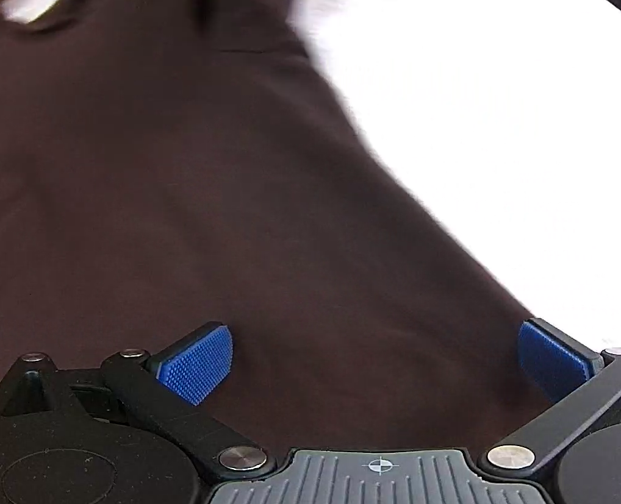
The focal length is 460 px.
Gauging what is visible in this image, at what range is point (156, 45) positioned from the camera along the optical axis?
0.640 ft

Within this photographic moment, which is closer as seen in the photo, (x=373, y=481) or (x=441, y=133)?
(x=373, y=481)

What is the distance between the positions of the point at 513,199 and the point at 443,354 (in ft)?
0.232

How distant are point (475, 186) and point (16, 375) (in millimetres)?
166

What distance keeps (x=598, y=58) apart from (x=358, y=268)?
0.177 m

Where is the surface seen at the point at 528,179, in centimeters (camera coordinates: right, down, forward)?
(8.8, -2.9, 17.0)

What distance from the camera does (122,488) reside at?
0.181ft

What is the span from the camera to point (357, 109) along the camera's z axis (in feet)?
0.617

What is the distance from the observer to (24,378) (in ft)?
0.274

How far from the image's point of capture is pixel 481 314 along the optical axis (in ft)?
0.471

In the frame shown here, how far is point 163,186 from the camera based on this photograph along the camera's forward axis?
173 mm

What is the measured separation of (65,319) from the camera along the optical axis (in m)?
0.154

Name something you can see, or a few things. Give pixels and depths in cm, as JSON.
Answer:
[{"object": "shirt", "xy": [145, 181], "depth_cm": 17.4}, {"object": "white bed", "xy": [572, 120], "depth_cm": 17.9}]

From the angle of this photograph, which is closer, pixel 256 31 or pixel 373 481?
pixel 373 481

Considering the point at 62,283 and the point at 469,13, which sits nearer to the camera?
the point at 62,283

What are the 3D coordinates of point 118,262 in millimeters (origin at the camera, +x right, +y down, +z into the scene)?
(-72, 5, 162)

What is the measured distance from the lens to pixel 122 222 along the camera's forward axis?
0.168 m

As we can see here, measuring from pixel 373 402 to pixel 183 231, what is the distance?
8.9cm
